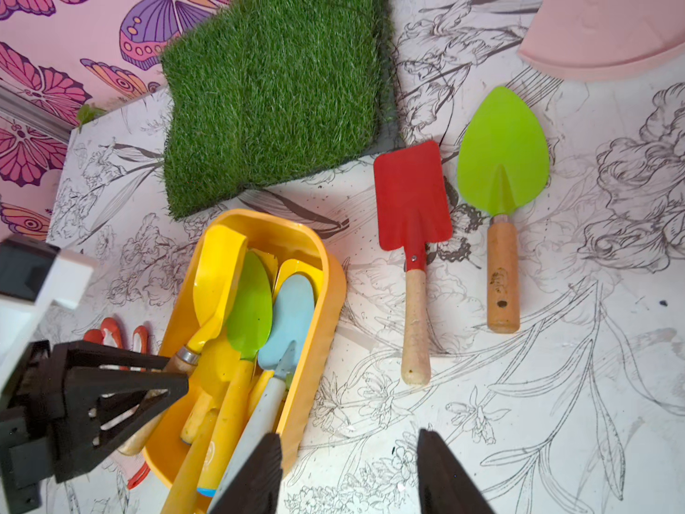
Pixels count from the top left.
Question: How do I reposition the tool tip sideways and up or down so it's aimed at the red shovel @ [412, 202] (millimetres)? A rough figure will do.
Answer: To point right at the red shovel @ [412, 202], I need to shift 57 millimetres right and 12 millimetres up.

Question: Which is closer to the hand's fingertips, the pink dish @ [611, 33] or the yellow-bladed shovel @ [214, 280]?
Answer: Of the yellow-bladed shovel @ [214, 280] and the pink dish @ [611, 33], the fingertips are closer to the yellow-bladed shovel.

Question: What three-part shift, in the hand's frame, reaches the green trowel @ [502, 154] (millimetres)? A rough figure will do.
Answer: The gripper-frame move from the fingertips to the green trowel @ [502, 154] is 129 millimetres right, 53 millimetres up and 222 millimetres forward.

